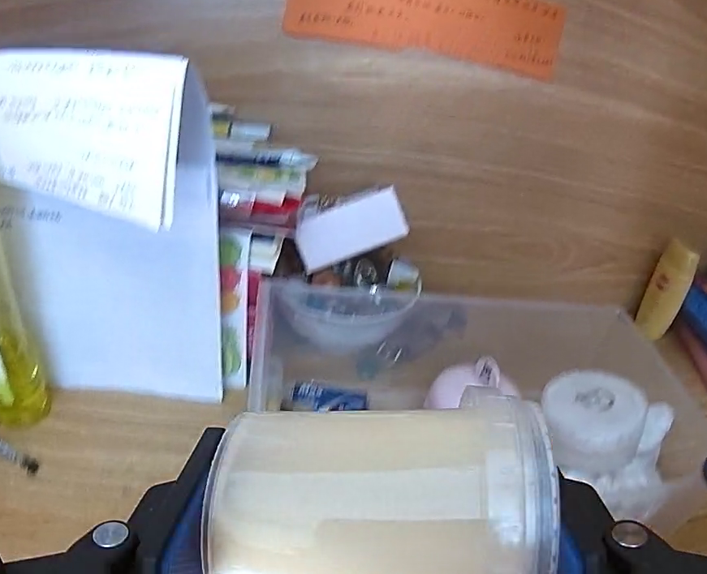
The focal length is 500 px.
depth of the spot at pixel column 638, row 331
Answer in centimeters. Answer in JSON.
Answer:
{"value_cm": 30}
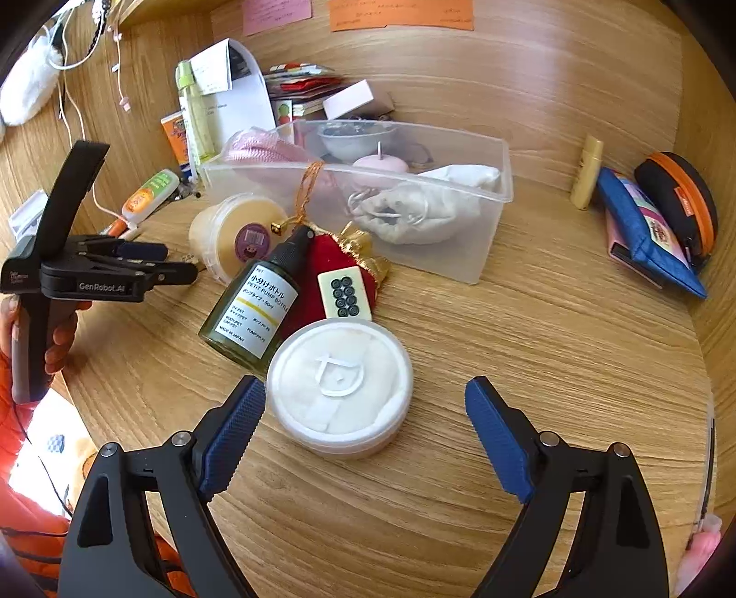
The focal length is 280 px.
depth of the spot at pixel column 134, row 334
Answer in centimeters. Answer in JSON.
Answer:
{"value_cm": 18}
